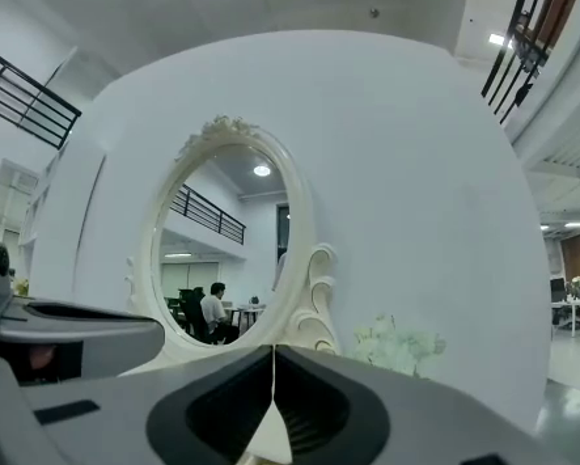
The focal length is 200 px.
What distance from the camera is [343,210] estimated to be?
452mm

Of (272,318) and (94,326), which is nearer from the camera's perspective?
(94,326)

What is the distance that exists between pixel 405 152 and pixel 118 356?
616 mm

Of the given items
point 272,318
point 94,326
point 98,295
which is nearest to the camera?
point 94,326

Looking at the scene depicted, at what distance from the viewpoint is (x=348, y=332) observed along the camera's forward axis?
362 millimetres

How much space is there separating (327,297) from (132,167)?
1.066 meters

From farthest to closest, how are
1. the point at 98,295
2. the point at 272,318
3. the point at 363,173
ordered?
the point at 98,295 → the point at 363,173 → the point at 272,318

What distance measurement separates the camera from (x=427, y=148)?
1.486ft

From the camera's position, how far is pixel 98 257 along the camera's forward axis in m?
0.672

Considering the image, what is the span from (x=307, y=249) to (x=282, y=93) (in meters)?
0.607

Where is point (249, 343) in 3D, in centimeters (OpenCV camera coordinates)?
(-7.6, 21.5, 34.3)

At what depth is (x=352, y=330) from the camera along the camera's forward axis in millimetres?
361

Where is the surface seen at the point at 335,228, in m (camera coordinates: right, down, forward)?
(0.103, -0.009, 0.442)

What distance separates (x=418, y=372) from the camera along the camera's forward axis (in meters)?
0.300

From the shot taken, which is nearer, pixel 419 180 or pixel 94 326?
pixel 94 326

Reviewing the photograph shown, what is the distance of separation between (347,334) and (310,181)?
364mm

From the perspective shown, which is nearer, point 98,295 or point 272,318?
point 272,318

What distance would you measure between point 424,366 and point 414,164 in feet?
1.481

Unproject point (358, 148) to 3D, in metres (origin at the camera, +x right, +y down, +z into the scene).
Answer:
(0.182, -0.223, 0.499)

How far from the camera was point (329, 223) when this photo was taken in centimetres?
45.0

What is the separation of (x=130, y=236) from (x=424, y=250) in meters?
0.947

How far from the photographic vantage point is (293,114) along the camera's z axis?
0.597 meters

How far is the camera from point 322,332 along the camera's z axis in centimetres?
33.1
